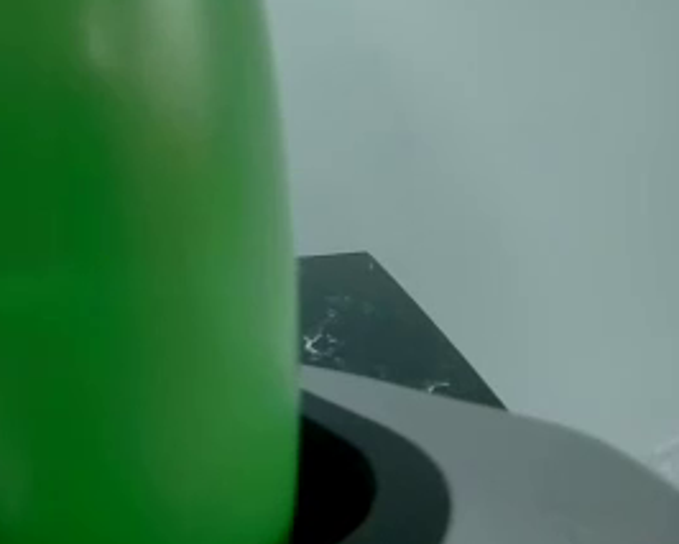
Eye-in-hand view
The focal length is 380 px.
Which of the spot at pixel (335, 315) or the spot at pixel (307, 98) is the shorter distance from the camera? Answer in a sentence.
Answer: The spot at pixel (335, 315) is nearer the lens.
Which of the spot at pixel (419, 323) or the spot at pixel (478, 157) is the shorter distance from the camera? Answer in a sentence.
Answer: The spot at pixel (419, 323) is nearer the lens.
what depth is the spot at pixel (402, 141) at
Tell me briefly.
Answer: 0.400m, roughly.
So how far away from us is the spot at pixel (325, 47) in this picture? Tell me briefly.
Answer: Approximately 0.357m.
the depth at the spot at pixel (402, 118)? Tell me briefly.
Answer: Maybe 0.393m.
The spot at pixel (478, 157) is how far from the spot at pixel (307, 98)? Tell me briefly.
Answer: Around 0.187m.
